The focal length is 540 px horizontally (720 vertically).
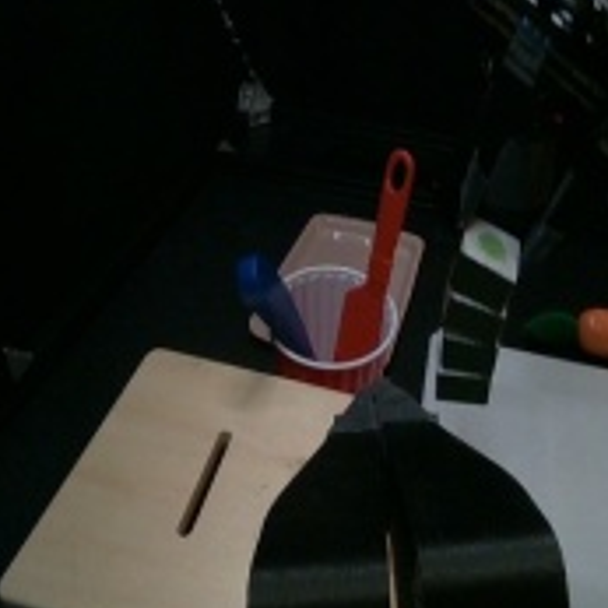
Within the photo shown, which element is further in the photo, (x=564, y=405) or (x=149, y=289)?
(x=149, y=289)

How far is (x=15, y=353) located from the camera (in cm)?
55.0

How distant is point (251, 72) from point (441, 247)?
537 millimetres

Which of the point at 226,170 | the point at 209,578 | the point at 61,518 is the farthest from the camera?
the point at 226,170

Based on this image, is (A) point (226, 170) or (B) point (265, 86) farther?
(B) point (265, 86)

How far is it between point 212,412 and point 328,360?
0.481 feet

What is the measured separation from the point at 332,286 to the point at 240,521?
19.3 centimetres

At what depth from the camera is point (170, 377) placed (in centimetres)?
35.3

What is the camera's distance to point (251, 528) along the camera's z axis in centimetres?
27.0

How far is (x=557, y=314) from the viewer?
1.736ft

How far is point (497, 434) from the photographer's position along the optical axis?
45.6 centimetres

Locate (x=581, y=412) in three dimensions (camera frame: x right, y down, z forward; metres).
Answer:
(0.252, 0.074, 0.465)

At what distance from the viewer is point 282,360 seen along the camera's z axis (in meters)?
0.366

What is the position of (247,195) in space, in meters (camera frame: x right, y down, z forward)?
(-0.083, -0.123, 0.836)

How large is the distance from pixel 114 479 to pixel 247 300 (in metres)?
0.103

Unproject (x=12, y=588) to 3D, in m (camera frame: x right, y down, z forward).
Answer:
(-0.138, 0.102, 0.270)

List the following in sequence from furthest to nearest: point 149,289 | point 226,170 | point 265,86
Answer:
point 265,86 → point 226,170 → point 149,289

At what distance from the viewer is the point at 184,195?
0.811m

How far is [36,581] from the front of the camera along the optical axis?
27.1 cm

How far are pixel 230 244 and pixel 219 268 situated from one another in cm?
5.0

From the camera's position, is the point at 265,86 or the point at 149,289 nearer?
the point at 149,289

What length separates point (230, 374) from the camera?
34.9cm

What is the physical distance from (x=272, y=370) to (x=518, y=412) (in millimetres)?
236
